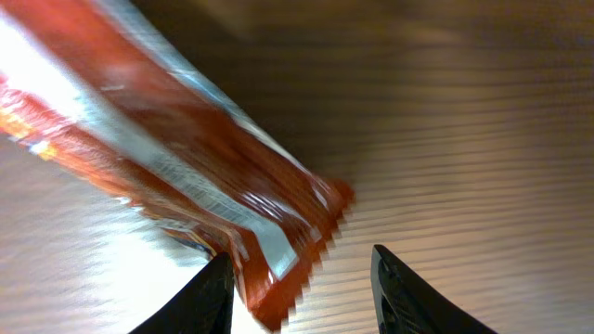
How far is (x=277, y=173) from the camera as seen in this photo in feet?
0.33

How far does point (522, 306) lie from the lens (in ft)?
0.49

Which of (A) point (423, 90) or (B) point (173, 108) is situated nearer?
(B) point (173, 108)

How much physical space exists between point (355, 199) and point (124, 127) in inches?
3.19

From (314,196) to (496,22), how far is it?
0.09 m

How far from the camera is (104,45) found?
0.08 m

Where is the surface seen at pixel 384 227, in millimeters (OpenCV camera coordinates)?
(36, 25, 121)

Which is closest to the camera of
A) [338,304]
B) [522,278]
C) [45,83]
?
[45,83]

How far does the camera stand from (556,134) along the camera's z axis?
0.13 m

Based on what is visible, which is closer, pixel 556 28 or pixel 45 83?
pixel 45 83

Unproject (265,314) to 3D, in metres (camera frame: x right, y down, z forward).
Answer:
(-0.011, 0.056, 0.114)

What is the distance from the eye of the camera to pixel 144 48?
0.273 ft

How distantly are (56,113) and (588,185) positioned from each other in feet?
0.69

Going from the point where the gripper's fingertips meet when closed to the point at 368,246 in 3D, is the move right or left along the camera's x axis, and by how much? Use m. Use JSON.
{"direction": "right", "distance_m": 0.030}

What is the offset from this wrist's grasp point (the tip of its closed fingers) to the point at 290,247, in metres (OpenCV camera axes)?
(-0.001, -0.005, 0.014)

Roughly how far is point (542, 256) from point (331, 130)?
0.417 feet

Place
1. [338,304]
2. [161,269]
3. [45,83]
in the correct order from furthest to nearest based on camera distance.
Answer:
1. [338,304]
2. [161,269]
3. [45,83]

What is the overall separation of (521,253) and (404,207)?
0.233ft

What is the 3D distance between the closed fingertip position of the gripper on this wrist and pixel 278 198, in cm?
2.6

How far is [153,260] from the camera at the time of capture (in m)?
0.10

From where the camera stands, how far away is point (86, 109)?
0.269 feet

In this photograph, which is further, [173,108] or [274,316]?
[274,316]

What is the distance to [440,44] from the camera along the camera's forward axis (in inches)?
4.21

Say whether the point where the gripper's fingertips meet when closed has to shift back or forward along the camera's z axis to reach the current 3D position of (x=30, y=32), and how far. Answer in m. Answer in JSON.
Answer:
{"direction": "back", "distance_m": 0.018}

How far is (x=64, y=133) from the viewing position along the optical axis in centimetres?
8.2

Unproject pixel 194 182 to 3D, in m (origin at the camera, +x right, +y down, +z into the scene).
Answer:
(-0.031, 0.005, 0.094)

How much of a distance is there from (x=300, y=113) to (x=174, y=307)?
0.221 ft
